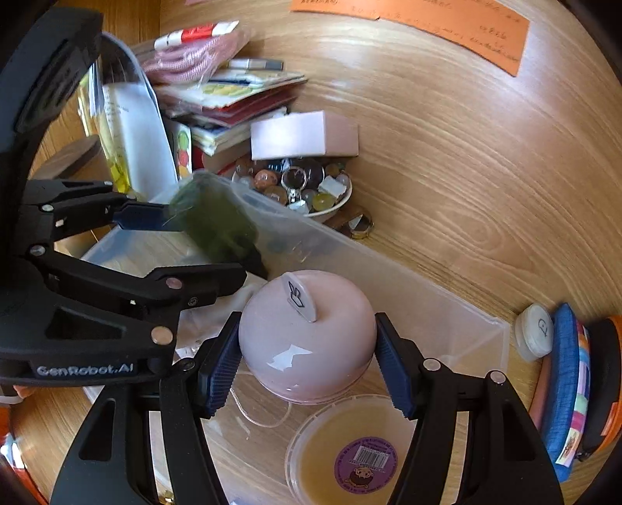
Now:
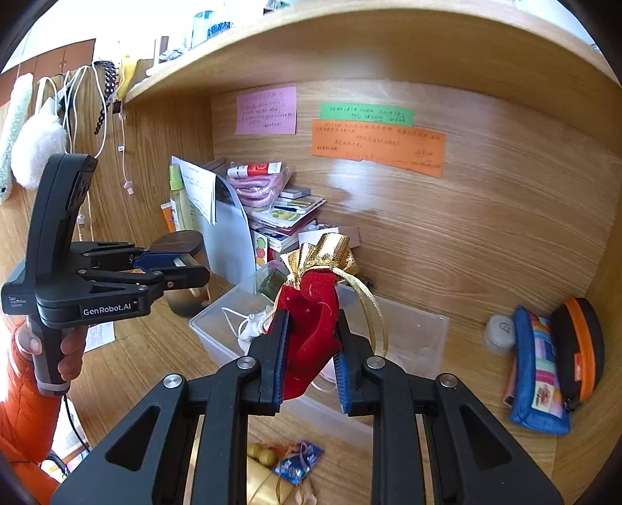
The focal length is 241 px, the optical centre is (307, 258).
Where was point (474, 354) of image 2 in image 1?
hidden
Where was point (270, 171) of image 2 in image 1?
[217, 32]
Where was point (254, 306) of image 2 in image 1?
[167, 252]
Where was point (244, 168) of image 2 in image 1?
[177, 34]
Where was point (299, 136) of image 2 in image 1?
out of view
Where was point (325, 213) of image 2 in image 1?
[305, 99]
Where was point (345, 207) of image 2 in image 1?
[340, 90]
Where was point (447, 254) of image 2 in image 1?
[502, 201]
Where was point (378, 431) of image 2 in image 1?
on the gripper
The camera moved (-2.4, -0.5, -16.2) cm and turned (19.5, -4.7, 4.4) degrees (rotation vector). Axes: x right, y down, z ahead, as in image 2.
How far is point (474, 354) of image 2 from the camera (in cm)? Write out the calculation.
Same point in image 1: hidden, so can't triangulate
Depth by eye ≈ 27.2 cm
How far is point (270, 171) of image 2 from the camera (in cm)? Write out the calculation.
Same point in image 1: (217, 32)
Lens distortion: too large to triangulate
Depth by eye ≈ 36.2 cm
